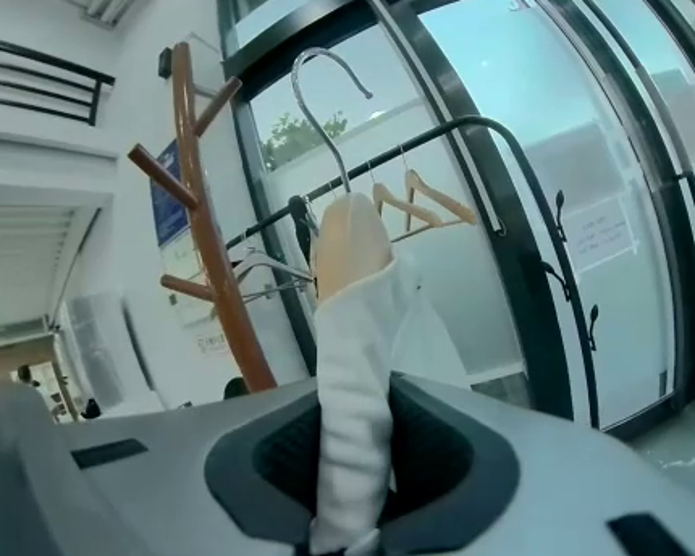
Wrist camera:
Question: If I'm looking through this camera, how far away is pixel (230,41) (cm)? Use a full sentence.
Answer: Pixel (230,41) lies at roughly 111.2 centimetres from the camera.

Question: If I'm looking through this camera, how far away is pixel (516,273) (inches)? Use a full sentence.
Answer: The distance from the camera to pixel (516,273) is 31.7 inches.

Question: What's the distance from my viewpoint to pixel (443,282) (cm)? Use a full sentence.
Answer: From where the picture was taken, pixel (443,282) is about 91.5 centimetres away.

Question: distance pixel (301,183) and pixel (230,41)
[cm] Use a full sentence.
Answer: The 3D distance between pixel (301,183) and pixel (230,41) comes to 121.2 centimetres.

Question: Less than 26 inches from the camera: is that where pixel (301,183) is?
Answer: no

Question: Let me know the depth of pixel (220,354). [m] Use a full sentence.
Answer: Relative to the camera, pixel (220,354) sits at a depth of 1.051 metres.

